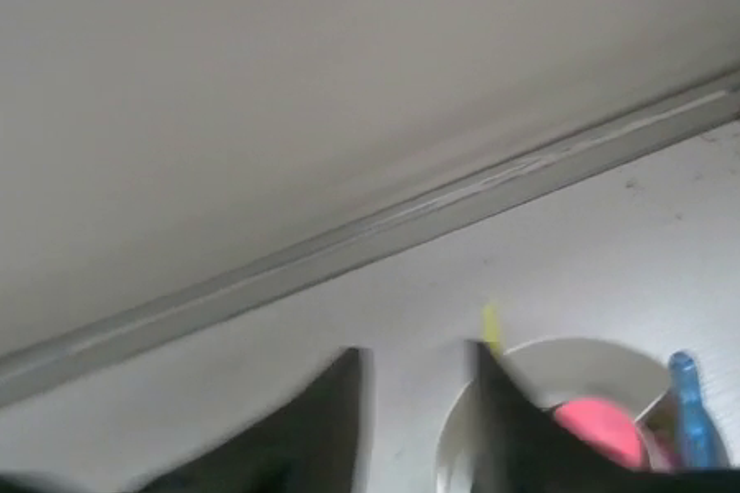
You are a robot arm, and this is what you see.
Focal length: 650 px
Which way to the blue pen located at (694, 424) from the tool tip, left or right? Right
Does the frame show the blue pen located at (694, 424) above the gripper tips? No
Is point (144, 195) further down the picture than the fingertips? No
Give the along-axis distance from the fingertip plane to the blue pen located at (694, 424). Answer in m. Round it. 0.06 meters
